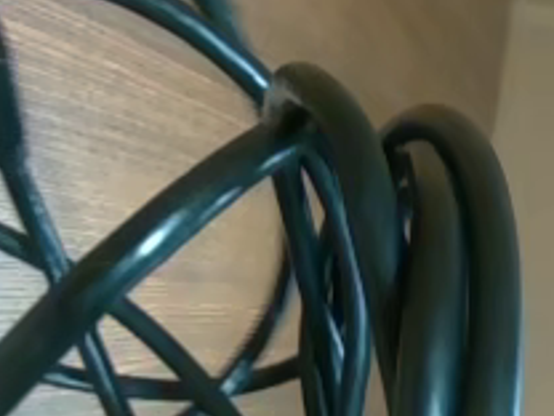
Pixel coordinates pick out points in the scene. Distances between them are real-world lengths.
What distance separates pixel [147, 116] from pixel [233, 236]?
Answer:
101 mm
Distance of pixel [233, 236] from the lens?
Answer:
480 mm
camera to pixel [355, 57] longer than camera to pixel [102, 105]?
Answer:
Yes
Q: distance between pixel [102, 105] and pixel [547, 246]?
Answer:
653 mm
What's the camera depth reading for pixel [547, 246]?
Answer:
911 mm
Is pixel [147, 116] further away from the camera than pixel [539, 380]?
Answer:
No
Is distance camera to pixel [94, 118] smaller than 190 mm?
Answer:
No
